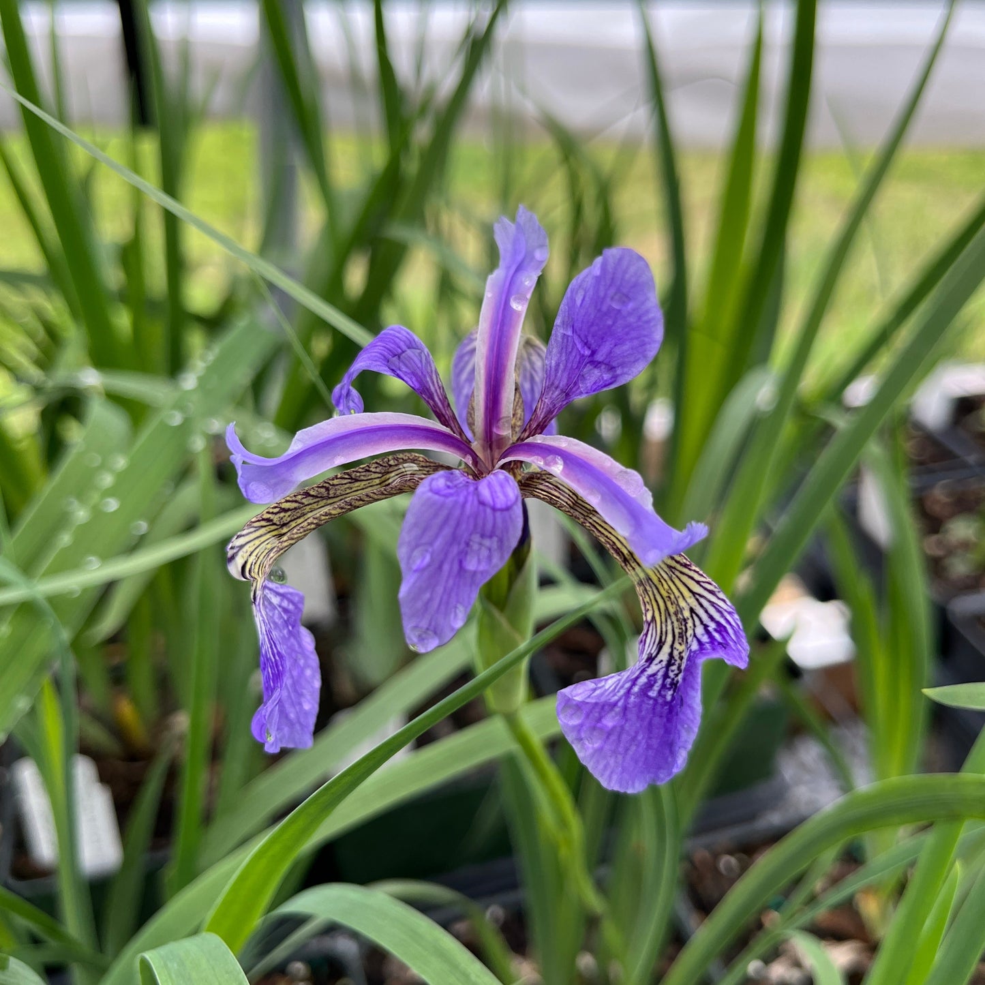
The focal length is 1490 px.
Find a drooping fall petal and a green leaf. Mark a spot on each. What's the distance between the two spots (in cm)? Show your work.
Drooping fall petal: pixel (454, 551), depth ≈ 20.3 cm
Green leaf: pixel (343, 785), depth ≈ 21.4 cm
Offset in the image plane ≈ 3.8 cm
Depth offset = 21.4 − 20.3 = 1.1 cm
Distance = √(offset in the image plane² + depth offset²) = √(3.8² + 1.1²) = 4.0 cm
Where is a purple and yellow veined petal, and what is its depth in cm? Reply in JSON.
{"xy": [665, 667], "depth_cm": 21.8}
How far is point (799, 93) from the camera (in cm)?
29.7
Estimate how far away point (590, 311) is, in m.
0.229
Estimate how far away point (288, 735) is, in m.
0.230
